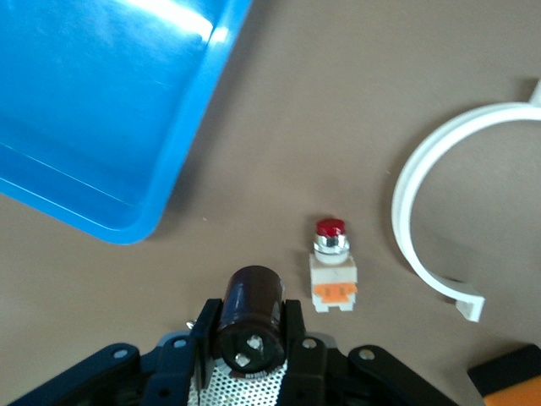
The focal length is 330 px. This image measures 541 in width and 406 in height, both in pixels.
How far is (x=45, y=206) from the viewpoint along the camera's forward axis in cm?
25.9

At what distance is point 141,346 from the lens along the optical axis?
0.34 metres

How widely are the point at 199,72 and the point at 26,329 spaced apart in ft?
1.06

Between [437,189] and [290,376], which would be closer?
[290,376]

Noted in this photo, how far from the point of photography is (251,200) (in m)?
0.28

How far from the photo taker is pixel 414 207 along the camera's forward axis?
0.911ft

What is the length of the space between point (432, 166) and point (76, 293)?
1.151 ft

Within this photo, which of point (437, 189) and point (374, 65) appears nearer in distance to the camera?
point (374, 65)

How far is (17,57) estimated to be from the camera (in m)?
0.25

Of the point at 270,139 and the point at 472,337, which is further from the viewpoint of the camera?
the point at 472,337

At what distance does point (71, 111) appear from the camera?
0.27m

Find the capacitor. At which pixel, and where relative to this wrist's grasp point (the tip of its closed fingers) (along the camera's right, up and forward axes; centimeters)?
(251,315), offset (0.2, 1.9, -3.5)

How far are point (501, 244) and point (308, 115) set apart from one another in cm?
20.4

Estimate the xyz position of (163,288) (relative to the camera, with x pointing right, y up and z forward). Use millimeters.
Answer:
(-106, -79, 316)

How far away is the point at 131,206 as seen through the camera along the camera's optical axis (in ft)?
0.93

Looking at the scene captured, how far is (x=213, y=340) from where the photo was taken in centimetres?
13.5

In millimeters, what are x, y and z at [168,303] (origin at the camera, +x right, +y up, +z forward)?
(-103, -95, 321)

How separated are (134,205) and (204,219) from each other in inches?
2.41
